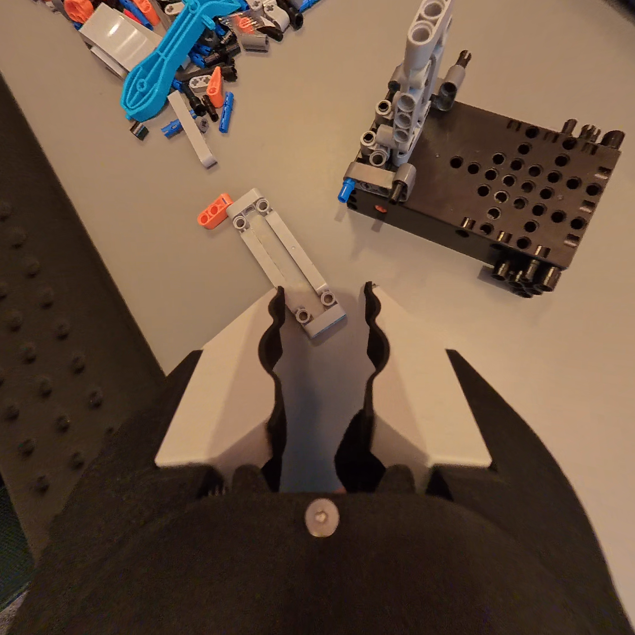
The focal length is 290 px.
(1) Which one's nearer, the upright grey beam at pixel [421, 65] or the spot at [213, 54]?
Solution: the upright grey beam at pixel [421, 65]
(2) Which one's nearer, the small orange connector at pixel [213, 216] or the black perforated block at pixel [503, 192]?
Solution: the black perforated block
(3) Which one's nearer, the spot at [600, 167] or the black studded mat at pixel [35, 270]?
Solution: the spot at [600, 167]
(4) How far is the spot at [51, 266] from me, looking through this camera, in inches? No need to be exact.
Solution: approx. 7 inches
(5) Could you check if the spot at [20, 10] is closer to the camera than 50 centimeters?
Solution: yes
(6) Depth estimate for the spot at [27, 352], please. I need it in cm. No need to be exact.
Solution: approx. 17 centimeters
